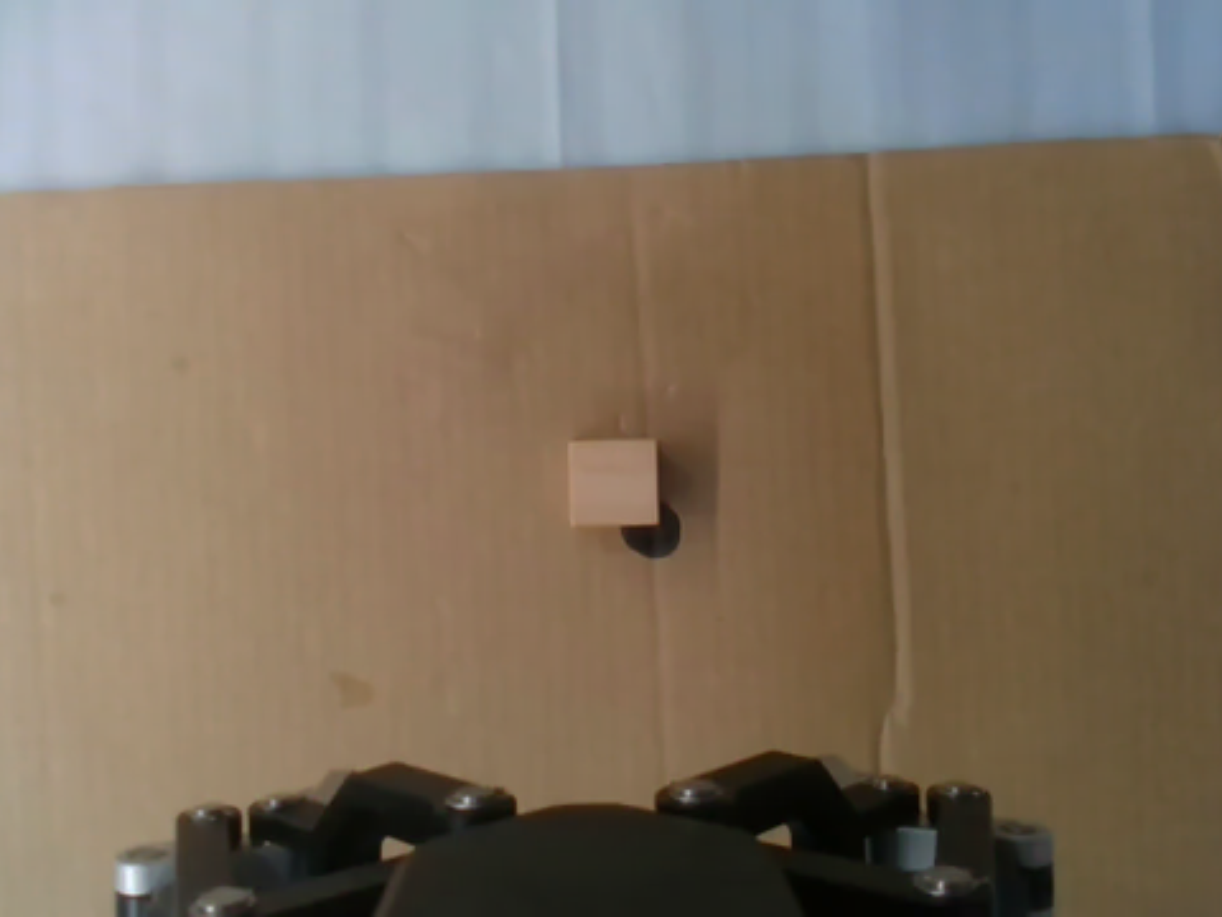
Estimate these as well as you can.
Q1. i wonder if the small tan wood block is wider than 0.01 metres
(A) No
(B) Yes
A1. B

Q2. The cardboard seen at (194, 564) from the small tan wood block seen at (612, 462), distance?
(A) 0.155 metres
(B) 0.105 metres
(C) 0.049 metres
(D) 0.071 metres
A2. A

